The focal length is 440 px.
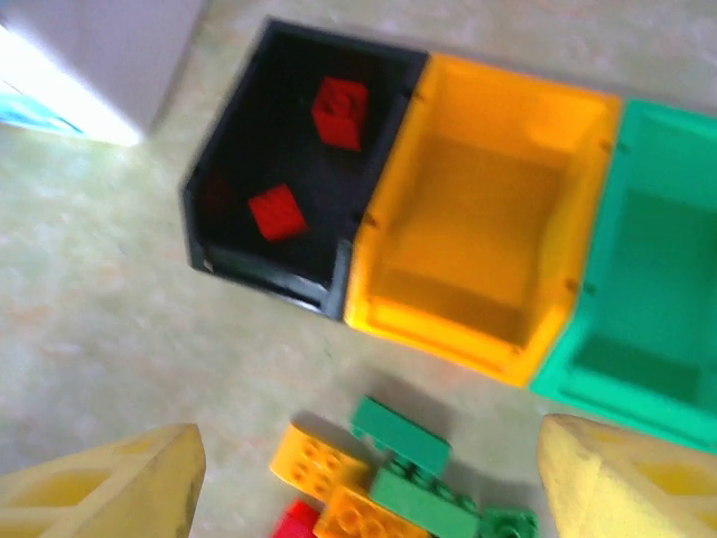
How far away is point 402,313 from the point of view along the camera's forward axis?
0.273 metres

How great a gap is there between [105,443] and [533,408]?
0.308 metres

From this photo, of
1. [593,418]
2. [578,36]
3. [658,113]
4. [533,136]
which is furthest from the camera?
[578,36]

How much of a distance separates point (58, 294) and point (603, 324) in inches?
16.45

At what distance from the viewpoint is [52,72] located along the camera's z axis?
0.905ft

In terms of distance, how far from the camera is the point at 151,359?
0.330 m

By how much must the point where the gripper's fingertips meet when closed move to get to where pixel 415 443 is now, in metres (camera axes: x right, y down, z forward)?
(0.031, 0.069, 0.173)

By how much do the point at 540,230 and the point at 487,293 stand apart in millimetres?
61

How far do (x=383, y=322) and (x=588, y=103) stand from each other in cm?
18.4

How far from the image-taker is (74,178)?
1.250 ft

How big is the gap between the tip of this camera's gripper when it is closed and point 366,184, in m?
0.191

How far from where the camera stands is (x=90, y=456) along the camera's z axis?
76mm

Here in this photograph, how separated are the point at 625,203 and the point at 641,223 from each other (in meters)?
0.018

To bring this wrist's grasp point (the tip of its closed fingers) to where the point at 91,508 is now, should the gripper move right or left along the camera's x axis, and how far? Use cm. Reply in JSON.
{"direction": "left", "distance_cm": 4.0}

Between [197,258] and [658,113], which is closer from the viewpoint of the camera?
[658,113]

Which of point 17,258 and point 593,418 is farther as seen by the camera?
point 17,258

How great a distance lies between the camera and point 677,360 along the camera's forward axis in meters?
0.287

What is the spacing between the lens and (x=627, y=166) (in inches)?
9.71

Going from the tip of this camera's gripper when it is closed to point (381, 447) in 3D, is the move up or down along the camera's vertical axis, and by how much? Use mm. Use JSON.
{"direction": "down", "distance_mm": 75}

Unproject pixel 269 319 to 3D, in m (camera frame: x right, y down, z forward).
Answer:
(-0.069, 0.038, 0.328)

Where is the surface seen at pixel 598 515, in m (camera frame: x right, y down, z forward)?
(0.039, 0.040, 0.071)

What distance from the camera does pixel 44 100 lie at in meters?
0.316

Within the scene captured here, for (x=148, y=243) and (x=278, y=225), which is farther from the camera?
(x=148, y=243)

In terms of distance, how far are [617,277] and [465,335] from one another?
129 millimetres

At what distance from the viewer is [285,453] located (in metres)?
0.287

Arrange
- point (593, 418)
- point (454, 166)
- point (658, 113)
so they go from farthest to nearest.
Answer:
point (454, 166), point (593, 418), point (658, 113)

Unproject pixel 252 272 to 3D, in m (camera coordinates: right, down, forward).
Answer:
(-0.075, 0.002, 0.301)
